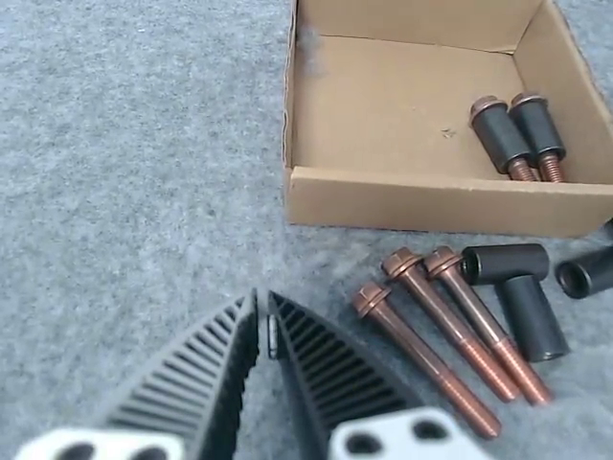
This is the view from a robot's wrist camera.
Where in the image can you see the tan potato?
The camera can't see the tan potato from here.
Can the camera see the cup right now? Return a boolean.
False
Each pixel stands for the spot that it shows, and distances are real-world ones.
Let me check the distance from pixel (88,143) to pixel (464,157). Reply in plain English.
It's about 0.198 m.
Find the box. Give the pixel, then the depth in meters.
(403,203), 0.184 m
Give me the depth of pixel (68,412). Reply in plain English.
It's 0.160 m away.
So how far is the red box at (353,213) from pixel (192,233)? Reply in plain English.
The camera can't see the red box from here.
